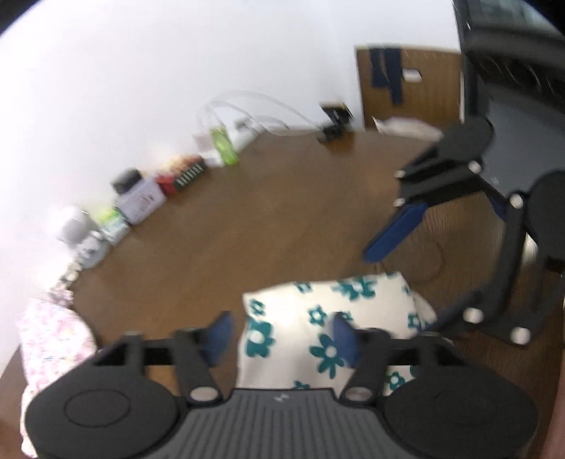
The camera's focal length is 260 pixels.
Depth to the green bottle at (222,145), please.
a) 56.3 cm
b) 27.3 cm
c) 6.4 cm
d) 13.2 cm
a)
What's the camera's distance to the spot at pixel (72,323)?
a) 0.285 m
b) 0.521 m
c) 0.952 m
a)
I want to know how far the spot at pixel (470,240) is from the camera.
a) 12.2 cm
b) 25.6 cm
b)
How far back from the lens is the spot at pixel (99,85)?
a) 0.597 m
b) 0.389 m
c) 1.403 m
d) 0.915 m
b)
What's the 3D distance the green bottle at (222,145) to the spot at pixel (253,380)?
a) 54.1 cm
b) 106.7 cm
a)
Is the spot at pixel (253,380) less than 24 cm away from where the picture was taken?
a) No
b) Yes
b)
